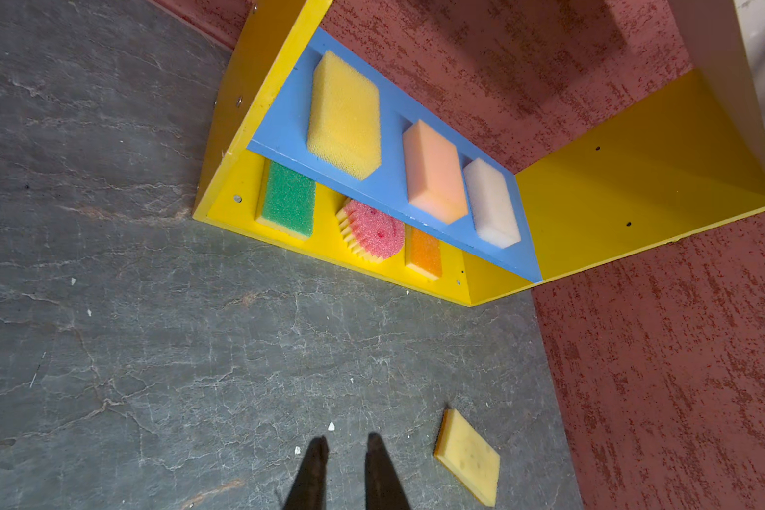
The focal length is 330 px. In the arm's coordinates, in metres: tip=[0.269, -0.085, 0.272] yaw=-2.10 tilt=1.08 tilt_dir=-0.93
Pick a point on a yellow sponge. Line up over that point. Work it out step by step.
Yellow sponge: at (345, 95)
Going straight down, the gripper lands at: (158, 453)
Gap right in the image ≈ 0.067 m
Gap up in the image ≈ 0.289 m
Image right, in the arm's axes = (cos(yaw), sin(yaw)) = (cos(-2.10), sin(-2.10)) = (-0.505, -0.863)
Image up, in the arm's axes = (-sin(yaw), cos(yaw)) = (0.863, -0.505)
Move = gap right × image right + gap up × image up = 0.067 × (-0.505, -0.863) + 0.289 × (0.863, -0.505) = (0.216, -0.204) m
New position = tip + move = (0.269, -0.085) + (0.216, -0.204) = (0.485, -0.289) m
Distance to move = √(0.216² + (-0.204)²) = 0.297 m
Already lined up (within 0.02 m)? 0.297 ≥ 0.02, so no
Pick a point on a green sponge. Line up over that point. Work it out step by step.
Green sponge: at (286, 197)
Going straight down, the gripper lands at: (158, 453)
Gap right in the image ≈ 0.077 m
Gap up in the image ≈ 0.264 m
Image right, in the arm's axes = (cos(yaw), sin(yaw)) = (cos(-2.10), sin(-2.10)) = (-0.505, -0.863)
Image up, in the arm's axes = (-sin(yaw), cos(yaw)) = (0.863, -0.505)
Move = gap right × image right + gap up × image up = 0.077 × (-0.505, -0.863) + 0.264 × (0.863, -0.505) = (0.189, -0.200) m
New position = tip + move = (0.269, -0.085) + (0.189, -0.200) = (0.458, -0.285) m
Distance to move = √(0.189² + (-0.200)²) = 0.275 m
Already lined up (within 0.02 m)? 0.275 ≥ 0.02, so no
